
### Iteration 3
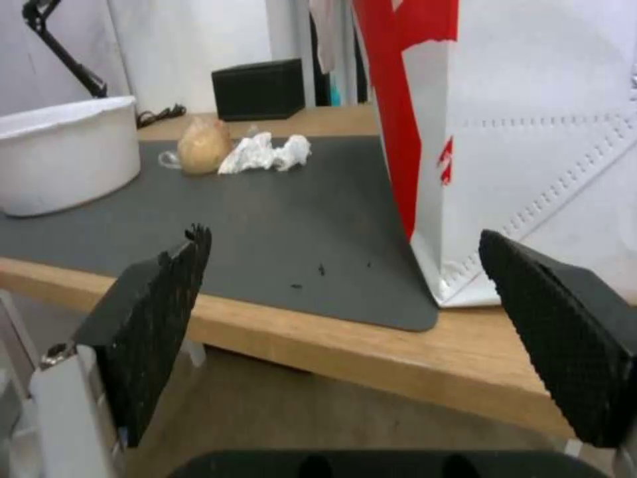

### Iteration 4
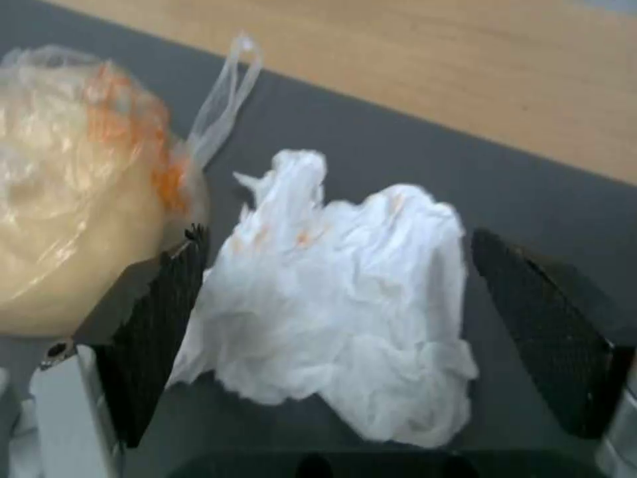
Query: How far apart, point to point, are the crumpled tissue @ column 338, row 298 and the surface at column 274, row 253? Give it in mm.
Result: 25 mm
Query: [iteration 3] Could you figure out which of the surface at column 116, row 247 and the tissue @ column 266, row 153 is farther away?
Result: The tissue @ column 266, row 153
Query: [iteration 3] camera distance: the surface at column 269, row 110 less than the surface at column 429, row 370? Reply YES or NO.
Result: NO
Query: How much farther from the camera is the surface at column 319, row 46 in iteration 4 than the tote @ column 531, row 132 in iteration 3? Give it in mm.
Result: 45 mm
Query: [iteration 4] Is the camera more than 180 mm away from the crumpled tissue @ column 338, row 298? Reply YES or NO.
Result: NO
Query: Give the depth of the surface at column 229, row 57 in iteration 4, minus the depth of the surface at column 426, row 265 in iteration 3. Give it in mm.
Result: -44 mm
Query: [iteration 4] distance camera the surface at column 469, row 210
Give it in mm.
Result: 163 mm
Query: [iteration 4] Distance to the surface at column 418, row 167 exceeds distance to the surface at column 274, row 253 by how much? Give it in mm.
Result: 60 mm
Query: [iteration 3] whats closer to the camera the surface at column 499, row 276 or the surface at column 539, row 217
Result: The surface at column 499, row 276
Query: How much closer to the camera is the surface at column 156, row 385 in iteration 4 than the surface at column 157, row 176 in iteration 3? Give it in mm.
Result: 454 mm
